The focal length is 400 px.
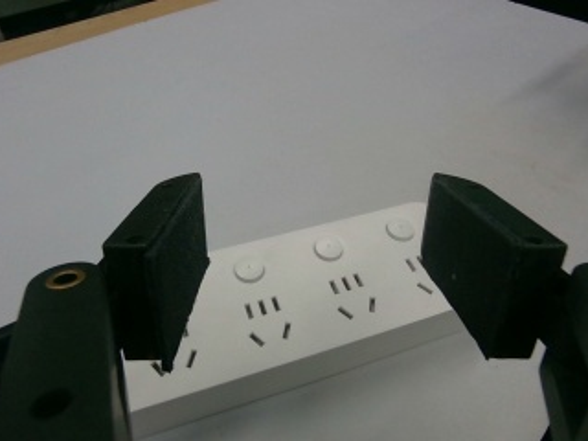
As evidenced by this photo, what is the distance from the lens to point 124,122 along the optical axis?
12.90 inches

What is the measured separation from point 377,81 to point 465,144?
0.11 metres

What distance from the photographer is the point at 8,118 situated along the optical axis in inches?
12.83

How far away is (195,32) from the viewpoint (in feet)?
1.50

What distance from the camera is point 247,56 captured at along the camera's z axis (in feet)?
1.36

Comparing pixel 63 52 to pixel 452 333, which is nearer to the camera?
pixel 452 333

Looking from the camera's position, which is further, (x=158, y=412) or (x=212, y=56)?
(x=212, y=56)

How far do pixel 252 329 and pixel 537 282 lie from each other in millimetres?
122

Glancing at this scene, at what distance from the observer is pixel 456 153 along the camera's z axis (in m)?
0.31

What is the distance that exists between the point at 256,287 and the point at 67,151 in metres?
0.21

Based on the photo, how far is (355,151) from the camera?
0.31 meters

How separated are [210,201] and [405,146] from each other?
15.9 cm

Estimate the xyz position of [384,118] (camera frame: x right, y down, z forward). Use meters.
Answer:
(0.078, -0.088, 0.344)

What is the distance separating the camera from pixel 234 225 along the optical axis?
0.26 metres

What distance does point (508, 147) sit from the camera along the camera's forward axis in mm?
320

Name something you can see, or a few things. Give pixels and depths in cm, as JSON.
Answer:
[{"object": "strip", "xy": [313, 311], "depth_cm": 18.1}]

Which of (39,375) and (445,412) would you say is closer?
(39,375)

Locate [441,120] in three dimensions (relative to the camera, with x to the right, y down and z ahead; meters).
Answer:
(0.128, -0.086, 0.345)
